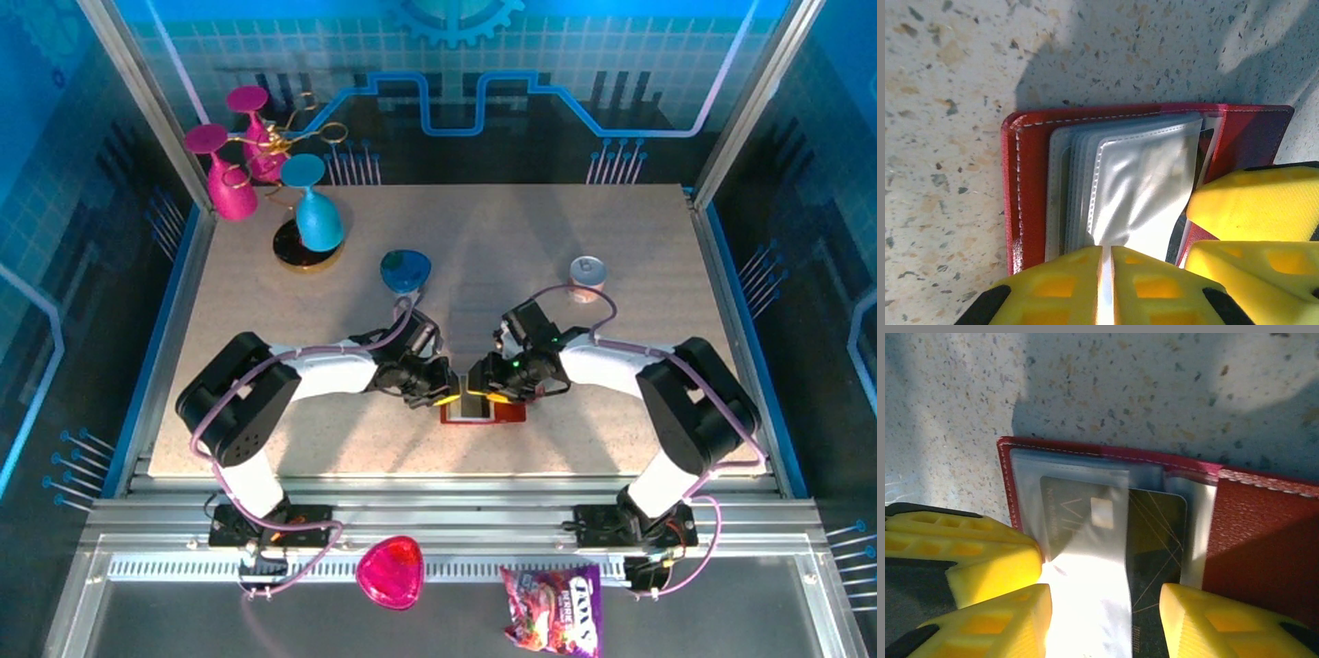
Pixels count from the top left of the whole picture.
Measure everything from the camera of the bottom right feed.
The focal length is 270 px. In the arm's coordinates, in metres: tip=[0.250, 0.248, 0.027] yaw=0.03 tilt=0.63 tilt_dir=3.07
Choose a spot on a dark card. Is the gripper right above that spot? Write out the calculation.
Dark card: pixel (1156, 529)
Spot straight below the gripper: (1119, 584)
Offset right in the image ≈ 0.013 m
Offset up in the image ≈ 0.028 m
Image right, in the arm's axes = (cos(yaw), sin(yaw)) = (cos(0.03), sin(0.03)) = (1.000, 0.030)
Image up, in the arm's axes = (-sin(yaw), cos(yaw)) = (-0.030, 1.000)
Move = offset right × image right + offset up × image up = 0.013 × (1.000, 0.030) + 0.028 × (-0.030, 1.000) = (0.012, 0.028) m
New position = tip + move = (0.250, 0.248) + (0.012, 0.028) = (0.262, 0.276) m
Distance to move = √(0.012² + 0.028²) = 0.030 m
Lined up (within 0.02 m)? 0.030 ≥ 0.02, so no
